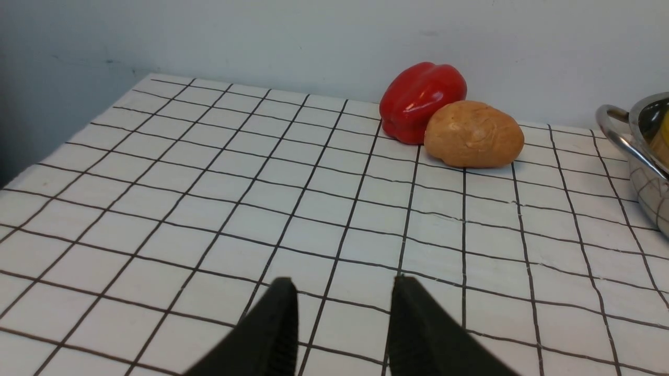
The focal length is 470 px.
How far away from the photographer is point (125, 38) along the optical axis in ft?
2.00

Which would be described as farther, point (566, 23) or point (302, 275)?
point (566, 23)

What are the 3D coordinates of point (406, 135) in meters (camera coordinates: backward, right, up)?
(-0.484, 0.072, 0.060)

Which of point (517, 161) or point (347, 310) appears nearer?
point (347, 310)

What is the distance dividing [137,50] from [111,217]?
1.087 feet

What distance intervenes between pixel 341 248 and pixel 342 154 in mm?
133

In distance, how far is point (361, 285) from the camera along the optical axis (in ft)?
1.09

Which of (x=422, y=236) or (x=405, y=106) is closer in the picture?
(x=422, y=236)

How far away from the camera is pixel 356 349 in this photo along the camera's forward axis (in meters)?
0.29

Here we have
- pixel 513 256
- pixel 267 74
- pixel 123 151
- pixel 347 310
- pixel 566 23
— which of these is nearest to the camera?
pixel 347 310

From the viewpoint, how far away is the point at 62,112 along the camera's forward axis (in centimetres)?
69.7

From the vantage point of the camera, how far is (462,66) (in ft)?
1.82

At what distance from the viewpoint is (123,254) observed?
0.34 m

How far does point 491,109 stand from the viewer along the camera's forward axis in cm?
45.0

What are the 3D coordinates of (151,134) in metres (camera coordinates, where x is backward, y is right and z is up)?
(-0.469, -0.184, 0.059)

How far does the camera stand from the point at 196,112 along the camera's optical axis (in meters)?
0.52

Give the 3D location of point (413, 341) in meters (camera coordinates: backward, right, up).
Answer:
(-0.093, 0.015, -0.029)

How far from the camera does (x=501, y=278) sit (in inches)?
13.70

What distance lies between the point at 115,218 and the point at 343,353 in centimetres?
21.0

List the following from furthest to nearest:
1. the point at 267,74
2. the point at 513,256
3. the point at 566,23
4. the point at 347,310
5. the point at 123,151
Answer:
the point at 267,74, the point at 566,23, the point at 123,151, the point at 513,256, the point at 347,310

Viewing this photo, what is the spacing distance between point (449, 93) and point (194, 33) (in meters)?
0.33

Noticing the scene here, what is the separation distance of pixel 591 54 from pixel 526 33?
76 millimetres

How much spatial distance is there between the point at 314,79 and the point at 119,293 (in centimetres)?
36.8
